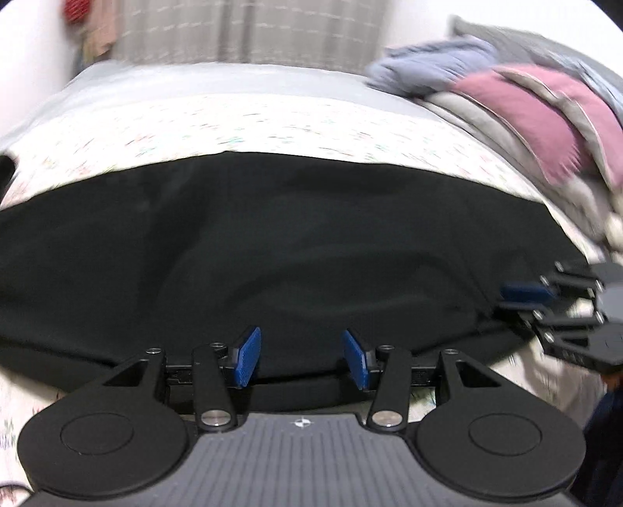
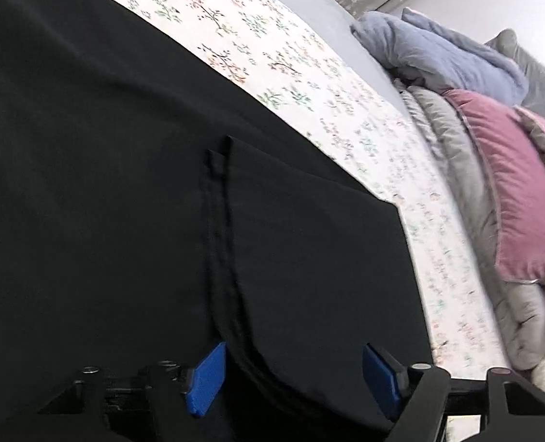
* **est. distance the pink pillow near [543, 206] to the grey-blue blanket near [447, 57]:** 60.5cm
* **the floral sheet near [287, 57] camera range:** 40.0cm
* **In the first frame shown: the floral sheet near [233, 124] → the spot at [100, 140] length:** 22.0cm
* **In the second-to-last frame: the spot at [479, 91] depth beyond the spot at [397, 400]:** 66.1cm
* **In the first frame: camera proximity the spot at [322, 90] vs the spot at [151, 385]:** the spot at [151, 385]
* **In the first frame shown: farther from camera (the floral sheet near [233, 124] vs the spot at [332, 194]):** the floral sheet near [233, 124]
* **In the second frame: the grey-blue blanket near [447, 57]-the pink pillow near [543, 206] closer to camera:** the pink pillow
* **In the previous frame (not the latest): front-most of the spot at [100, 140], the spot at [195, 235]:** the spot at [195, 235]
